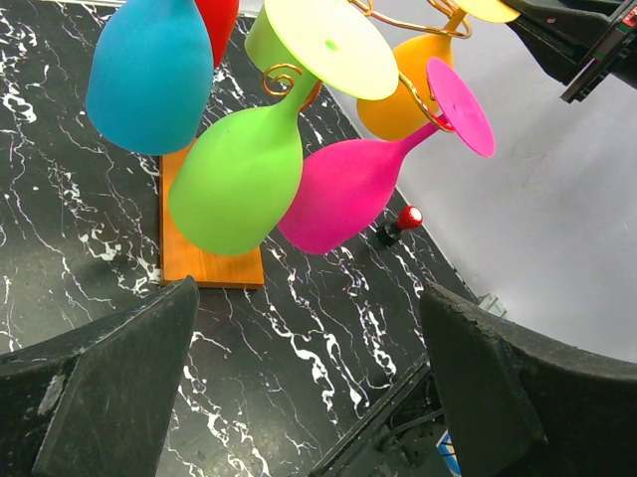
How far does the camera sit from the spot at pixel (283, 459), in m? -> 0.413 m
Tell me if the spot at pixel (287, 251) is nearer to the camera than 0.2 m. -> nope
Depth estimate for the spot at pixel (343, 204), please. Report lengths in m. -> 0.301 m
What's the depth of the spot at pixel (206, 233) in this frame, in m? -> 0.265 m
